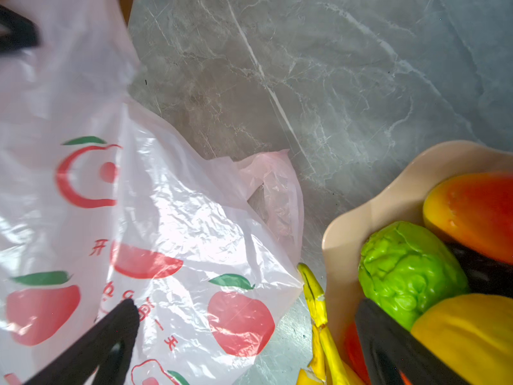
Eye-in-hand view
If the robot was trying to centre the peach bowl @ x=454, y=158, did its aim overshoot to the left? yes
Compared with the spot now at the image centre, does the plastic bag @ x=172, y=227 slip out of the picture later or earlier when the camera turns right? earlier
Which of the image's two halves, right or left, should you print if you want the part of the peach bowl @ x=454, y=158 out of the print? left
